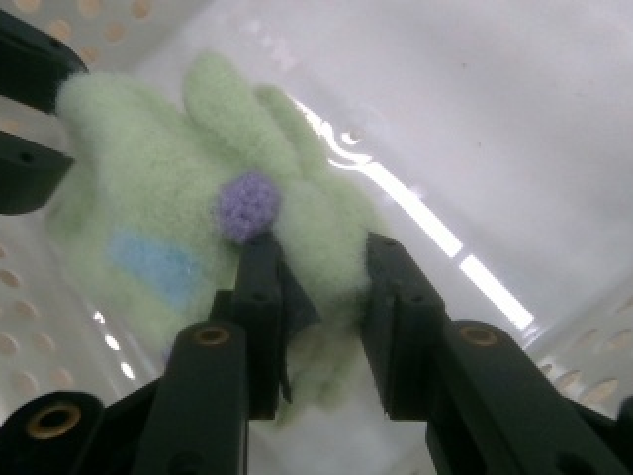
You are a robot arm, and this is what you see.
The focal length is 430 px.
Seen from the camera, the point at (48, 56) lies at a depth of 4.7 in.
The point at (212, 40) appears at a camera distance of 7.5 in.
Measured from the camera, the point at (582, 145) is 6.2 in away.
Between the point at (188, 343) and the point at (139, 107), the one that lies farther from the camera is the point at (139, 107).
The distance between the lens and the point at (210, 276) is 3.5 in.
Relative to the camera, the point at (99, 173) sits at a depth of 3.5 in.
The segment joining the point at (48, 56) and the point at (210, 276) has a length of 3.5 in.
